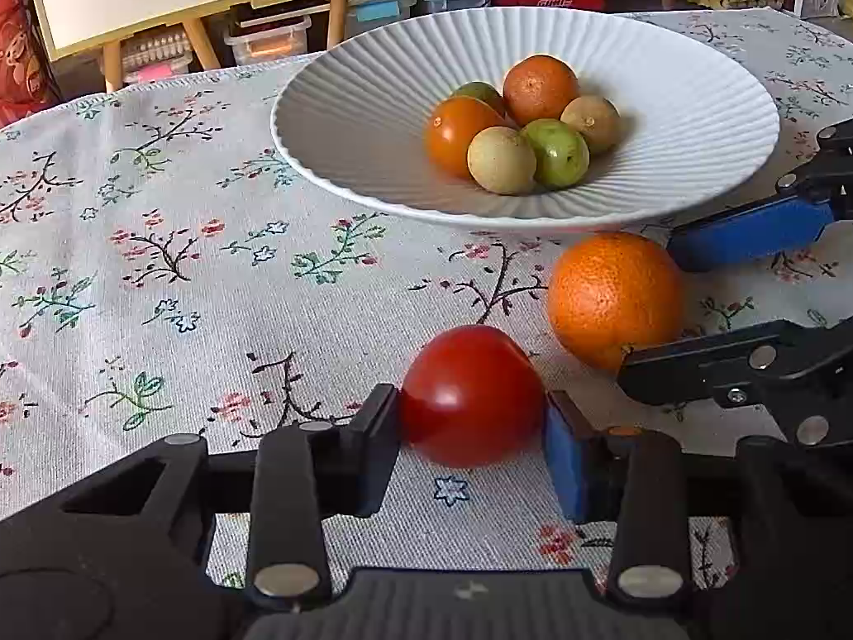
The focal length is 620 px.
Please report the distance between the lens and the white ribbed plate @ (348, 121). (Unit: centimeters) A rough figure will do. 26
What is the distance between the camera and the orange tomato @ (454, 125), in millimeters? 236
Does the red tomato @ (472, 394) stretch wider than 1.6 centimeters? yes
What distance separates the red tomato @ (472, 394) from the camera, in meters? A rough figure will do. 0.14
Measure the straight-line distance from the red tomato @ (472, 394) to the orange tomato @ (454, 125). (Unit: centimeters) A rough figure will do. 13
